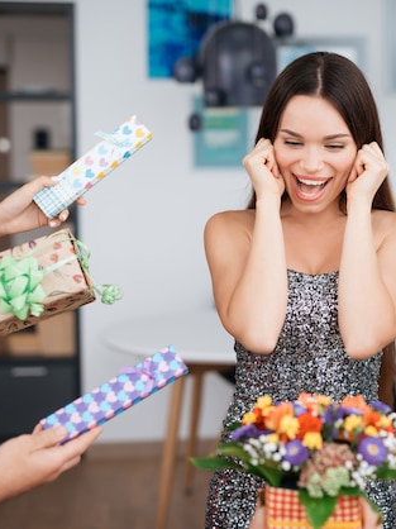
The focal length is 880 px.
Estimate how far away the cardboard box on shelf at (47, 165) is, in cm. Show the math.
Endpoints: (30, 163), (71, 161)
Physical span ≈ 23.1 cm
Span in the image = √((71 − 30)² + (163 − 161)²) = 41 px
Distance from the camera = focal length × physical span ÷ span in the image = 880 × 23.1 ÷ 41 = 495.8 cm
